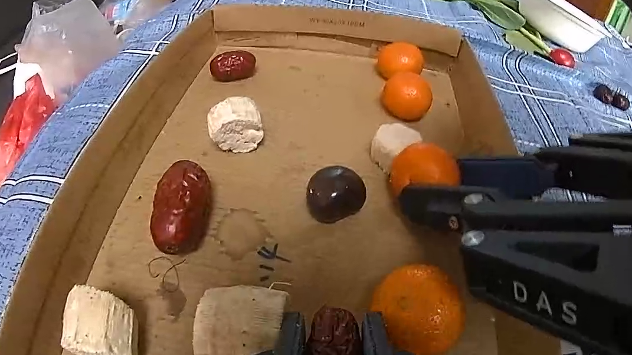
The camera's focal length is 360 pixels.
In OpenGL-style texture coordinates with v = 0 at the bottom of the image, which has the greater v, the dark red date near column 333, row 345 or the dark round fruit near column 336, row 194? The dark round fruit
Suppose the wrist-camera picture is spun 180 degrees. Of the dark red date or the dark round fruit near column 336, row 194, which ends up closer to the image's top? The dark red date
